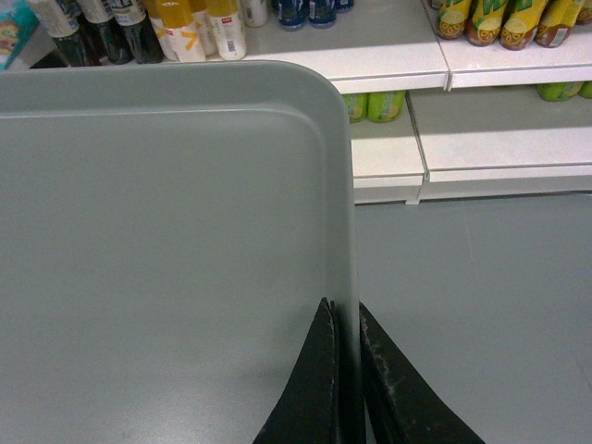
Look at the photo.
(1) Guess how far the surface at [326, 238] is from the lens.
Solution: It's about 12.2cm away.
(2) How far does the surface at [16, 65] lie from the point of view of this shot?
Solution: That's 80.8cm.
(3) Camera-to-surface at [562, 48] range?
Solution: Approximately 80.4cm.
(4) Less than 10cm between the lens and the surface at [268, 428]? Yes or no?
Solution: Yes
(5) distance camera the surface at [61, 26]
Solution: 76.2cm, roughly.
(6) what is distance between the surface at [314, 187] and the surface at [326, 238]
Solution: Best guess: 1.9cm.
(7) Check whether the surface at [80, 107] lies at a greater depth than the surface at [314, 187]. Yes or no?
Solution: Yes
